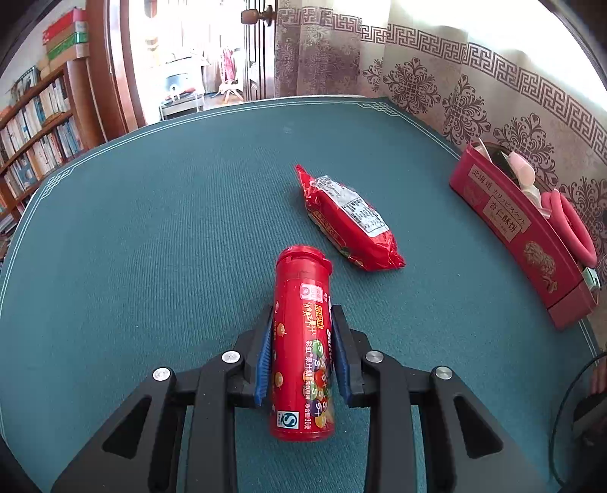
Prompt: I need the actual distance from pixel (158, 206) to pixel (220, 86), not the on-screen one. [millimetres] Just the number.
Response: 4063

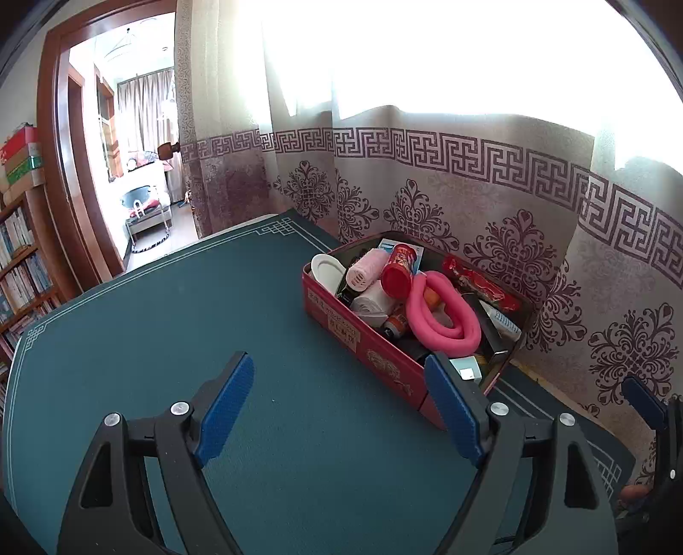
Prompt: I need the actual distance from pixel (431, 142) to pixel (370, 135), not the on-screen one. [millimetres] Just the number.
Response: 115

